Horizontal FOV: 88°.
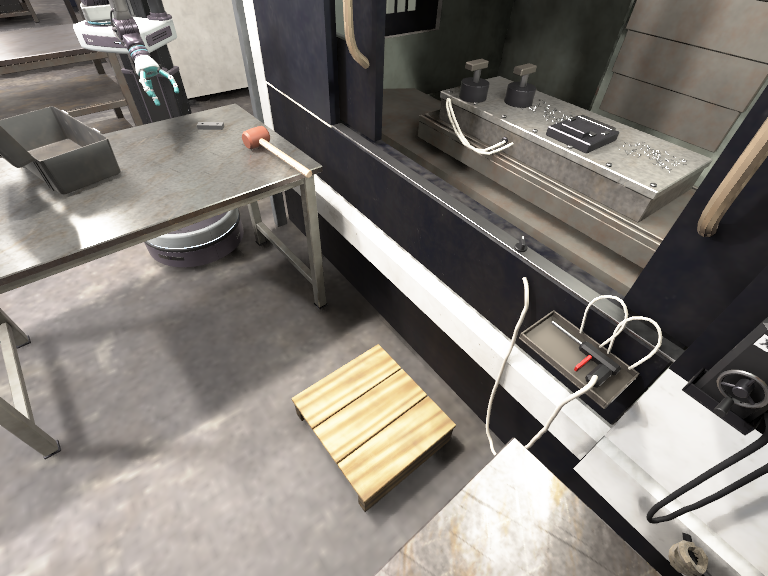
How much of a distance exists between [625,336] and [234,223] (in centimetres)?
194.8

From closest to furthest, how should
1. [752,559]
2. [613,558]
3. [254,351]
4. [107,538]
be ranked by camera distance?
[613,558] → [752,559] → [107,538] → [254,351]

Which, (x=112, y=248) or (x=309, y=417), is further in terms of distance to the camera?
(x=309, y=417)

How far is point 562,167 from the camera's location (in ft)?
4.055

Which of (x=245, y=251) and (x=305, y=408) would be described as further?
(x=245, y=251)

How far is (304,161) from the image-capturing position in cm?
149.4

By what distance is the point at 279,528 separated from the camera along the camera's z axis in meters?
1.323

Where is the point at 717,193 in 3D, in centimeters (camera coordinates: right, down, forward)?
(49.8, -14.1, 59.8)

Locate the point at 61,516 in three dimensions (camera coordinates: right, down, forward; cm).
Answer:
(-106.6, 75.6, 132.5)

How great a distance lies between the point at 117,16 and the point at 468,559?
5.873ft

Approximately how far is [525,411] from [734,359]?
0.816 meters

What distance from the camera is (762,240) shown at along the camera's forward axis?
63.6 centimetres

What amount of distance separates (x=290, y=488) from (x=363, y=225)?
3.244 ft

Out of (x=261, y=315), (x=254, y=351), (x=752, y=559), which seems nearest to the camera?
(x=752, y=559)

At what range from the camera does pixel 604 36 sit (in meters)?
2.145

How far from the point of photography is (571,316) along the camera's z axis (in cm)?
93.7

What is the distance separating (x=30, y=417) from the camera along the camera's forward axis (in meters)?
1.408

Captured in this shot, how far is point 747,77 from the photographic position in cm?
132.5

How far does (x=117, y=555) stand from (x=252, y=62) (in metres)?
1.961

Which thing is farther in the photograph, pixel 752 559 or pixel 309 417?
pixel 309 417

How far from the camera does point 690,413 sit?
758 millimetres

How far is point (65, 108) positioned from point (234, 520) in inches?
104.33

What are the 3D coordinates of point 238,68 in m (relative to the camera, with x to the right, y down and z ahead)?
(-1.333, -2.010, 3.671)
